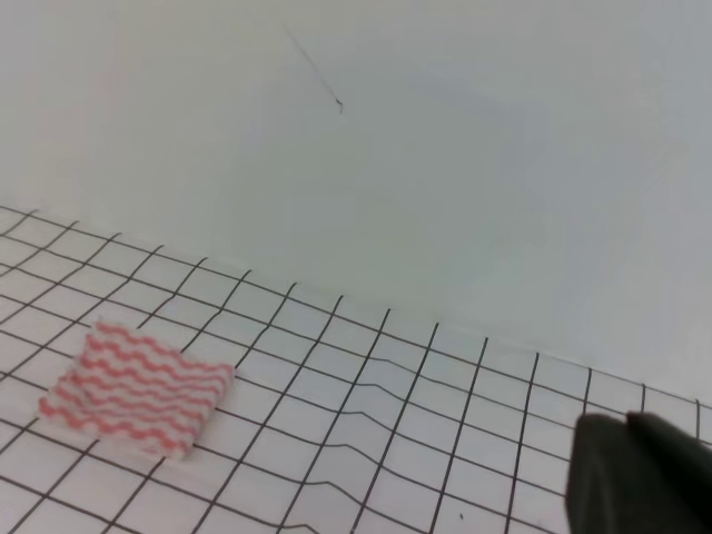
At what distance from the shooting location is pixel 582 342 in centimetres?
59.6

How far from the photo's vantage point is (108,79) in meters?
0.623

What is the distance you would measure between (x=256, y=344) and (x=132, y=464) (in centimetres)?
16.3

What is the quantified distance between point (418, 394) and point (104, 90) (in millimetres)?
398

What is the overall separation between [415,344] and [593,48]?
0.275 metres

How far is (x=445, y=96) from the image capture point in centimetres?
53.7

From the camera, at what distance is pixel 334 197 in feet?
2.010

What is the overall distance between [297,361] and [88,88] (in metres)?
0.321

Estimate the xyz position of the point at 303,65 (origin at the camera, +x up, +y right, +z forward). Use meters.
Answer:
(0.184, -0.034, 0.563)

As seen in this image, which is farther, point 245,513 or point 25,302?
point 25,302

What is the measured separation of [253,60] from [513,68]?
0.703ft

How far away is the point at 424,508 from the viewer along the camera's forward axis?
463mm

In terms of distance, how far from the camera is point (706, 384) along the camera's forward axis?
580mm

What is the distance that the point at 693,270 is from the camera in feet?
1.752

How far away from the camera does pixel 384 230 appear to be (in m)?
0.613

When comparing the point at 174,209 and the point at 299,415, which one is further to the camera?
the point at 174,209

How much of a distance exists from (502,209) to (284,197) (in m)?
0.198

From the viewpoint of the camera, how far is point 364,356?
587mm

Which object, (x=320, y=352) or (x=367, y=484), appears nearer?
(x=367, y=484)

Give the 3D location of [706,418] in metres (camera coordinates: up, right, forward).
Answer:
(-0.110, 0.302, 0.568)

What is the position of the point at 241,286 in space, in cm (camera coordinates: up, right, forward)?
(0.0, -9.9, 65.5)
